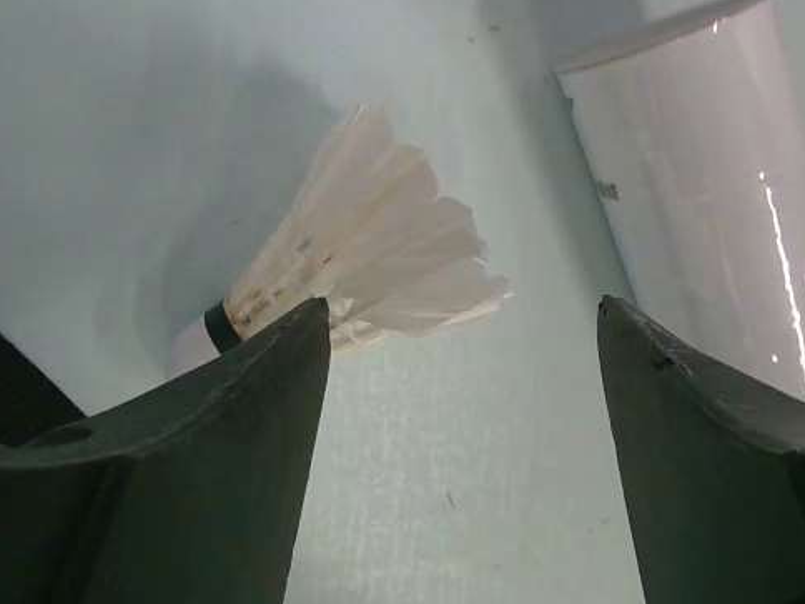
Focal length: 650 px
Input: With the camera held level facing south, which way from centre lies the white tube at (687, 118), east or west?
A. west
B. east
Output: A
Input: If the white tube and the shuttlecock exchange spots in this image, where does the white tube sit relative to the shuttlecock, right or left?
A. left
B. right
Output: A
